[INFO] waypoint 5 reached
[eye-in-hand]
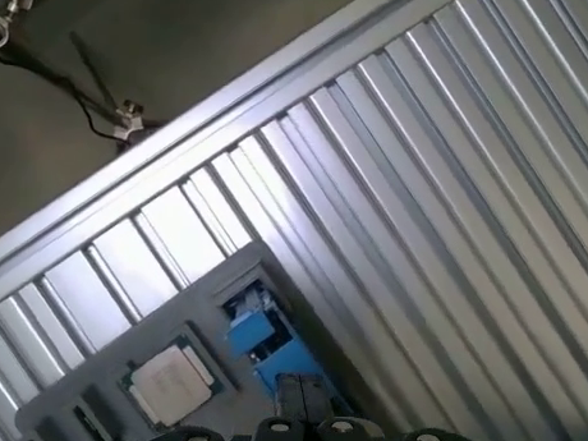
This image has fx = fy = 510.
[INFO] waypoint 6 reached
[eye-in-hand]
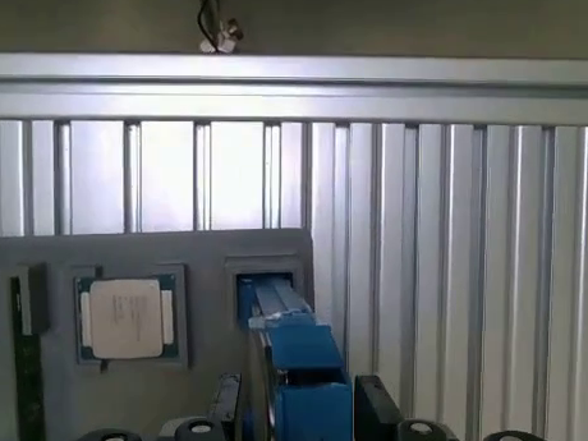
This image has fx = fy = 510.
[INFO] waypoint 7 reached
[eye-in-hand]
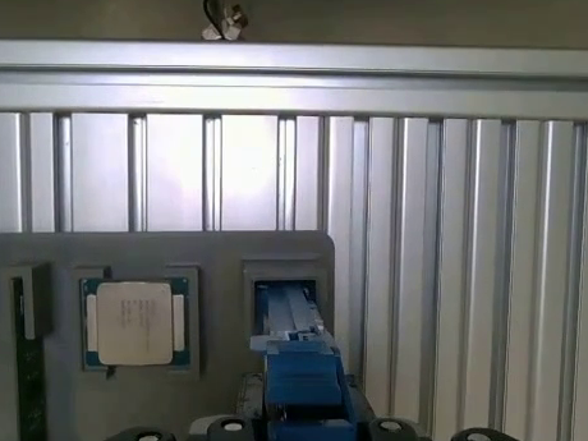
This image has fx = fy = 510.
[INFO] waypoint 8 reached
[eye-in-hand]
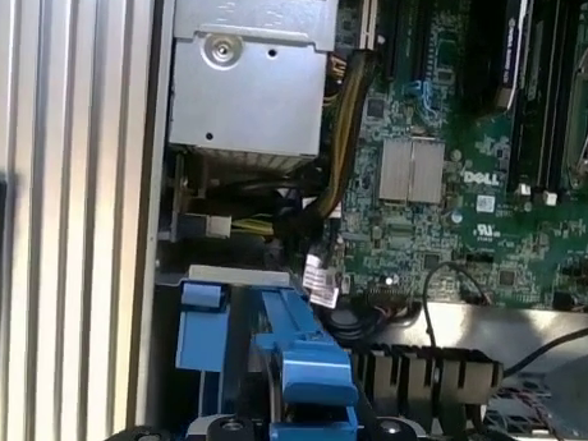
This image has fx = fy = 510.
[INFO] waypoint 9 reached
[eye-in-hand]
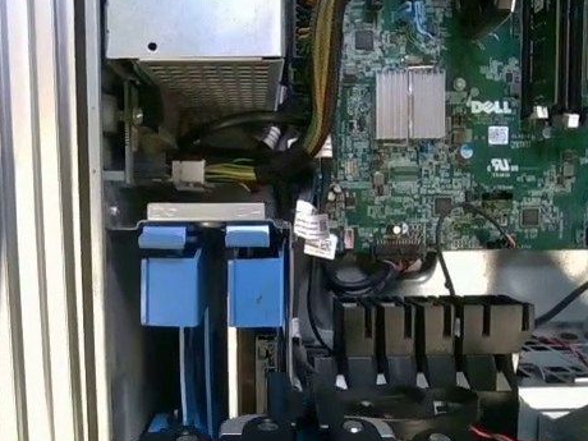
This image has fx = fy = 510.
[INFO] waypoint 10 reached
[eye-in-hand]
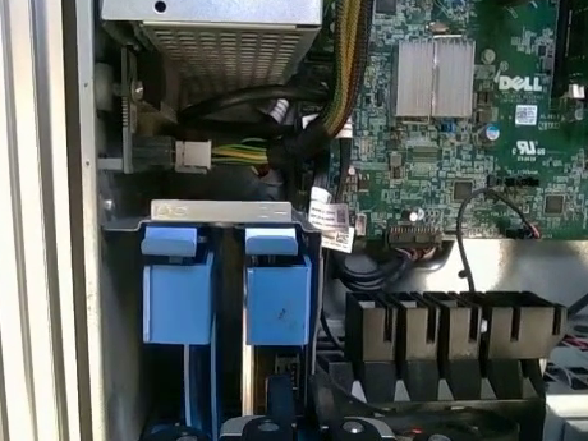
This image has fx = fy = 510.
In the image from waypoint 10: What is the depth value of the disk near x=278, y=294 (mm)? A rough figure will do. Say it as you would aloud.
One hundred sixty-three millimetres
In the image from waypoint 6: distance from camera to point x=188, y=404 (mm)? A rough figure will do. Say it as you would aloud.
Two hundred seventy-seven millimetres
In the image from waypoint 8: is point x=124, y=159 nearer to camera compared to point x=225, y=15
No
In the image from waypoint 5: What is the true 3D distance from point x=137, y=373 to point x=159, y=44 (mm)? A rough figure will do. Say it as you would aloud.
One thousand twenty-one millimetres
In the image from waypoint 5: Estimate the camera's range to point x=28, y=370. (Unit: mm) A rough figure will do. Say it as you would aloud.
Three hundred twenty-eight millimetres
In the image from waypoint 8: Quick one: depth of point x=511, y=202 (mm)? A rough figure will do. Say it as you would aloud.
Three hundred seventy-nine millimetres
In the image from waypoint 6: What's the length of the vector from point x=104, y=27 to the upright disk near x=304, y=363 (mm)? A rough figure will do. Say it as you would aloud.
One thousand one hundred forty millimetres
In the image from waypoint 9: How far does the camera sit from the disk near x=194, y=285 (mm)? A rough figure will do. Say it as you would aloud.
One hundred ninety millimetres
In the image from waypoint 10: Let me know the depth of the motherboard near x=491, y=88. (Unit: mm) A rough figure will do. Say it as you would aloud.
Three hundred five millimetres
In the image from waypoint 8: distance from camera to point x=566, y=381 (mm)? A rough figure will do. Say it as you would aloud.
Three hundred thirty-six millimetres
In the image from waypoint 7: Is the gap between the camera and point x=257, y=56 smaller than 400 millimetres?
Yes
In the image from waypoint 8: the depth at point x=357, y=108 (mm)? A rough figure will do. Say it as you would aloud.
Two hundred eighty-one millimetres
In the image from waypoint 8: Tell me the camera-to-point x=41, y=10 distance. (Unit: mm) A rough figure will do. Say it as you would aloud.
Three hundred fifty-eight millimetres
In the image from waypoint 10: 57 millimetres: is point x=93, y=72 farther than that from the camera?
Yes
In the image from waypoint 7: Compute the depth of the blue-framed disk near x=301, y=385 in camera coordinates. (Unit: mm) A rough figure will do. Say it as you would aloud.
One hundred twenty-five millimetres
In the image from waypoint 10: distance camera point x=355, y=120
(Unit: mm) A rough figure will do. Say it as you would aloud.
Two hundred ninety-nine millimetres
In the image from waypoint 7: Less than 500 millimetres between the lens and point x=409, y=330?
Yes
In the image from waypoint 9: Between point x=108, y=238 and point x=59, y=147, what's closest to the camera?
Point x=108, y=238
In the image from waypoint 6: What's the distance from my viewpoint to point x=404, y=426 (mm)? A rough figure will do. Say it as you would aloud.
One hundred eleven millimetres
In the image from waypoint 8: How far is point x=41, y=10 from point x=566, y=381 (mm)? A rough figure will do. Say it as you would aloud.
Four hundred forty-seven millimetres
